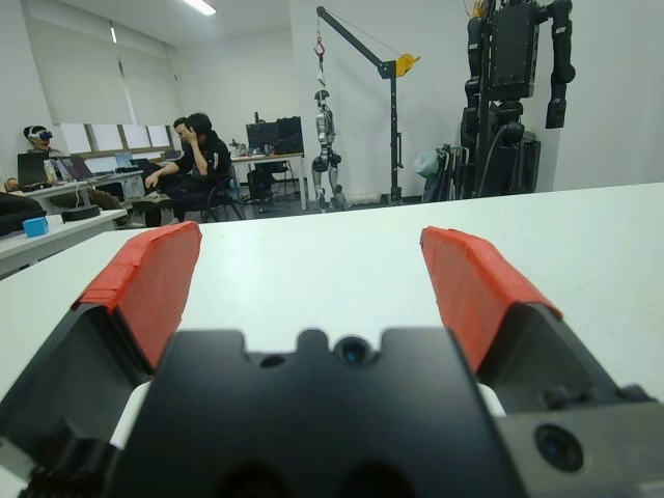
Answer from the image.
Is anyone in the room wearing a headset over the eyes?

Yes, one person is.

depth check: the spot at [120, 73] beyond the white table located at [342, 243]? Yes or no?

Yes

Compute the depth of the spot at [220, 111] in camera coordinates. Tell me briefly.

4.79 m, roughly.

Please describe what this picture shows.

A gripper with red-padded jaws faces an empty white table in a bright room, where people sit at desks on the left and humanoid robots and a small crane stand in the background.

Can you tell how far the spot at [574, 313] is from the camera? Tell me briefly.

Close to 0.26 m.

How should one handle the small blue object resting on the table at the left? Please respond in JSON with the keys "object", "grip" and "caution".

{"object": "small blue box-like item", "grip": "Close the jaws gently on two opposite sides.", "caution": "Avoid squeezing firmly, as its contents and stiffness are unknown."}

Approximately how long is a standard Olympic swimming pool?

A standard Olympic swimming pool is 50 metres long.

